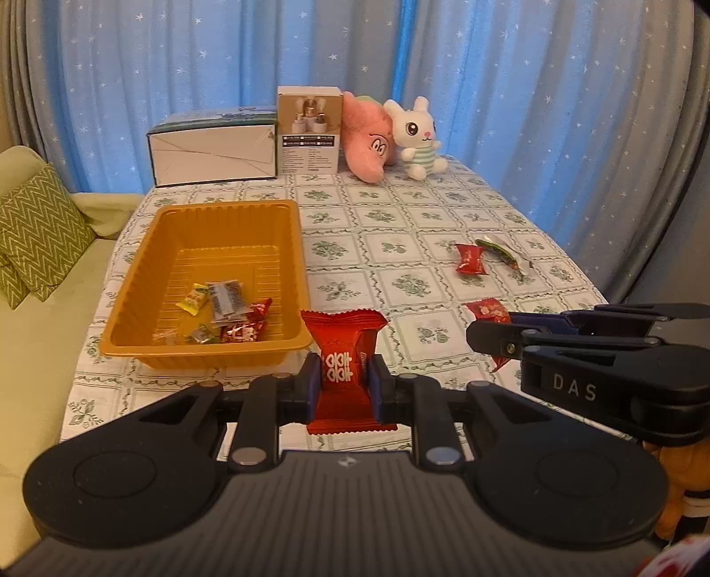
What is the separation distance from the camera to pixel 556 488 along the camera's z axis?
43mm

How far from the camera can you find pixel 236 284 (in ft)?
1.324

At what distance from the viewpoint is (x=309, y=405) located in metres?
0.095

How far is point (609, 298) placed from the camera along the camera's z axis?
3.817 feet

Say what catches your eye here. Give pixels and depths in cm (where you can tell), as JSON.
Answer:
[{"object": "plain red snack packet", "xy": [342, 350], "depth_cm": 14.6}, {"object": "zigzag cushion", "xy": [37, 231]}, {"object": "pink plush", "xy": [365, 137], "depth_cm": 68.7}, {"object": "orange tray", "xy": [147, 270], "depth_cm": 36.4}, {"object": "red candy", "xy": [470, 260], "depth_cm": 47.7}, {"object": "white bunny plush", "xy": [415, 137], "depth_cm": 67.0}]

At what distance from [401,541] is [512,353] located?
0.452ft

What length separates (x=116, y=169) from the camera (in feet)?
3.345

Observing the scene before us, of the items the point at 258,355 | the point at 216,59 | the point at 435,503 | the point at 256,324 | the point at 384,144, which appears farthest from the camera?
the point at 216,59

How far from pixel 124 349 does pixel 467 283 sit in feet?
1.474

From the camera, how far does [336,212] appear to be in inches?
23.01

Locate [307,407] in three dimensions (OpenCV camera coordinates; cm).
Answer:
(-1.2, 3.8, 9.4)

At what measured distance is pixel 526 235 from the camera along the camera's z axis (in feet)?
1.977

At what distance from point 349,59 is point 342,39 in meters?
0.065

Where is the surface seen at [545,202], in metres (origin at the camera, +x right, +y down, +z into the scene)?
(0.727, -0.285, 1.026)

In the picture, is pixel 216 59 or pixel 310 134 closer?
pixel 310 134

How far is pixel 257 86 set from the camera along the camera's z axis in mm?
875

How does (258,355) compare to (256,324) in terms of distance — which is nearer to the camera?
(258,355)

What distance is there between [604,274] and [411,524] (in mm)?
1520
